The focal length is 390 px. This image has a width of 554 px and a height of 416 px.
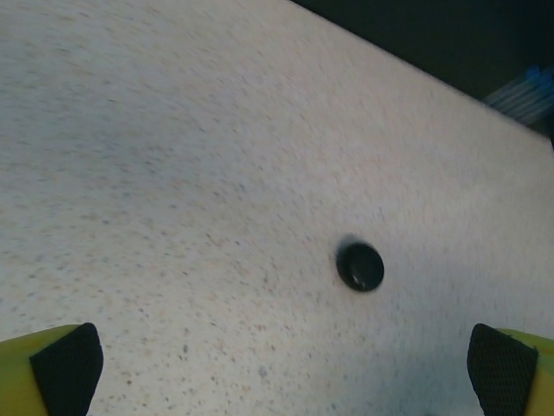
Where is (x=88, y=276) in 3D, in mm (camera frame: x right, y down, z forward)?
(-126, 45, 256)

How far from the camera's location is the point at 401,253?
422 millimetres

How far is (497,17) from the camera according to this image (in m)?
0.496

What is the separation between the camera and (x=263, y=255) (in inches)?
13.02

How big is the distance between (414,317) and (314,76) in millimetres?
289

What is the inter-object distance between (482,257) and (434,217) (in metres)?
0.096

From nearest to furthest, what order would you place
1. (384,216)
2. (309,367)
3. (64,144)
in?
(64,144) → (309,367) → (384,216)

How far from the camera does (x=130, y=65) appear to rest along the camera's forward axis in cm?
32.6

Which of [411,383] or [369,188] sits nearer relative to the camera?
[411,383]

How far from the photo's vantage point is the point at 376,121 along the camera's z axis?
48.0cm

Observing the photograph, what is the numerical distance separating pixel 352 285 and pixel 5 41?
340 millimetres

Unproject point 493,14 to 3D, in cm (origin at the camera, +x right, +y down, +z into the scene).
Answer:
(28.2, -25.2, 49.3)

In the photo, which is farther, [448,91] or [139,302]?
[448,91]

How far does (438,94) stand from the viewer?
0.587 meters

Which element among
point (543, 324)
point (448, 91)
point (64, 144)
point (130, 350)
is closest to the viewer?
point (130, 350)

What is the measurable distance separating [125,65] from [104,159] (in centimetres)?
9.1

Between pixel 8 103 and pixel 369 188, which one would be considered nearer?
pixel 8 103

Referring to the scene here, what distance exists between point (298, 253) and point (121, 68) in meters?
0.220

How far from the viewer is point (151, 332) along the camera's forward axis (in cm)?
26.5

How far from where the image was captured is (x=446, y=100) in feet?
1.947

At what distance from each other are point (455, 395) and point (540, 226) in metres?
0.368

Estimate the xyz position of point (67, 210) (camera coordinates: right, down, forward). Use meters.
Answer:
(-0.144, 0.002, 0.263)

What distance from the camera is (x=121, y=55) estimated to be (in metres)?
0.325
